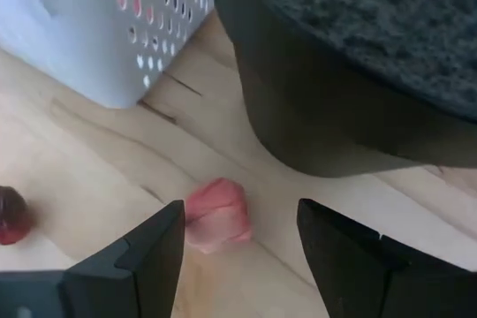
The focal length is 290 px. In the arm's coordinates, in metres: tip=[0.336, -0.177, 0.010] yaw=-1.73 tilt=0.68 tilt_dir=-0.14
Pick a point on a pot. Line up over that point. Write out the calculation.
Pot: at (355, 98)
Where the gripper would land: (241, 212)
Offset right in the picture ≈ 0.017 m
Offset up in the picture ≈ 0.012 m
Picture right, in the arm's axes = (cos(yaw), sin(yaw)) = (cos(-1.73), sin(-1.73)) = (-0.159, -0.987)
Picture up, in the arm's axes = (-sin(yaw), cos(yaw)) = (0.987, -0.159)
Move = offset right · picture right + offset up · picture up = 0.017 · (-0.159, -0.987) + 0.012 · (0.987, -0.159) = (0.009, -0.019) m
Goal = tip + move = (0.336, -0.177) + (0.009, -0.019) = (0.345, -0.196) m
Length of the move = √(0.009² + (-0.019)²) = 0.021 m
Already lined up (within 0.02 m)? 0.021 ≥ 0.02, so no
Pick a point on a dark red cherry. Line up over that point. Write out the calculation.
Dark red cherry: at (1, 215)
Where the gripper would land: (241, 212)
Offset right in the picture ≈ -0.097 m
Offset up in the picture ≈ -0.001 m
Picture right, in the arm's axes = (cos(yaw), sin(yaw)) = (cos(-1.73), sin(-1.73)) = (-0.159, -0.987)
Picture up, in the arm's axes = (-sin(yaw), cos(yaw)) = (0.987, -0.159)
Move = offset right · picture right + offset up · picture up = -0.097 · (-0.159, -0.987) + (-0.001) · (0.987, -0.159) = (0.014, 0.096) m
Goal = tip + move = (0.336, -0.177) + (0.014, 0.096) = (0.350, -0.081) m
Length of the move = √(0.014² + 0.096²) = 0.097 m
Already lined up (within 0.02 m)? 0.097 ≥ 0.02, so no
